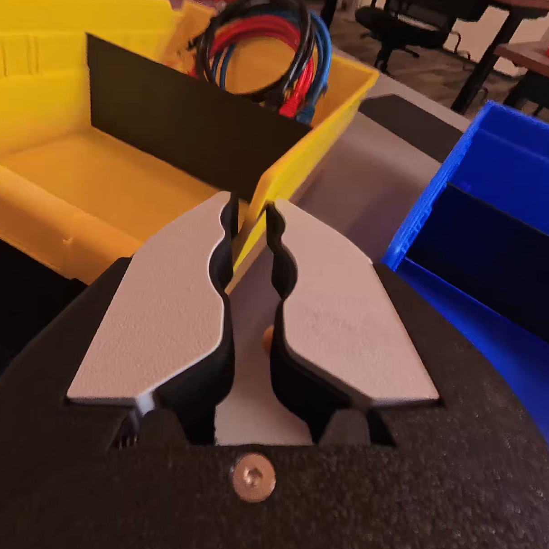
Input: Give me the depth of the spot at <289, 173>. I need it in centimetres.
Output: 16
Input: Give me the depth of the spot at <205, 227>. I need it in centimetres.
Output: 10
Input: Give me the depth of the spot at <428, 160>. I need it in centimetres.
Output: 45
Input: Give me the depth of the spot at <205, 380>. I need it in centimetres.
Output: 7
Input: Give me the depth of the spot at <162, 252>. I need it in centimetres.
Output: 10
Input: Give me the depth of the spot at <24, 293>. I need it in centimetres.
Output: 19
